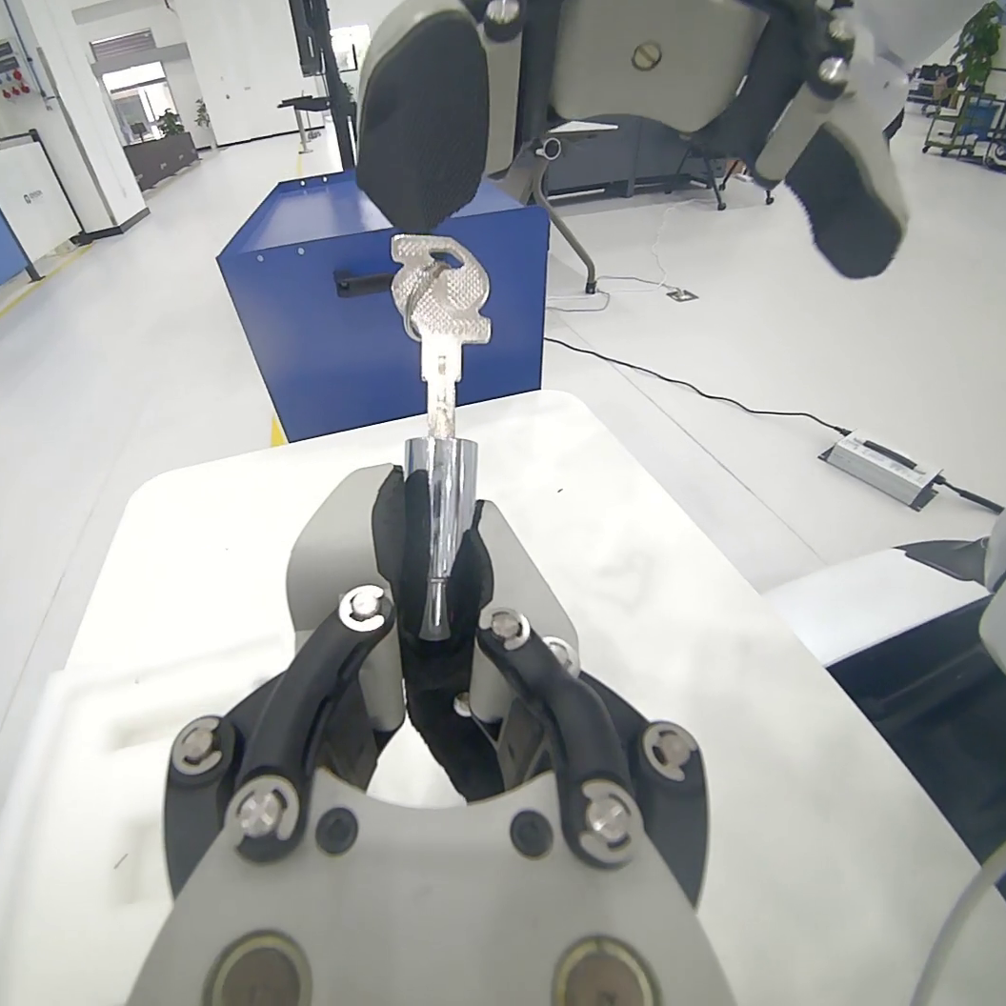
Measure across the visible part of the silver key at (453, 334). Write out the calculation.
Actual size ~ 2.3 cm
Edges: (410, 336), (490, 334)
Size in the image = sqrt((490 - 410)**2 + (336 - 334)**2) = 80 px
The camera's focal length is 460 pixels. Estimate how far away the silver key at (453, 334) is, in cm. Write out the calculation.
Distance from the camera = focal length * actual size / size in the image = 460 * 2.3 / 80 = 13.2 cm
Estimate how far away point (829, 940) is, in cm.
20.9
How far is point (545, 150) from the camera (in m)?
1.94
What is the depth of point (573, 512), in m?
0.47
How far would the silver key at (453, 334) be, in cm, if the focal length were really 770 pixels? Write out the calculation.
Distance from the camera = focal length * actual size / size in the image = 770 * 2.3 / 80 = 22.1 cm
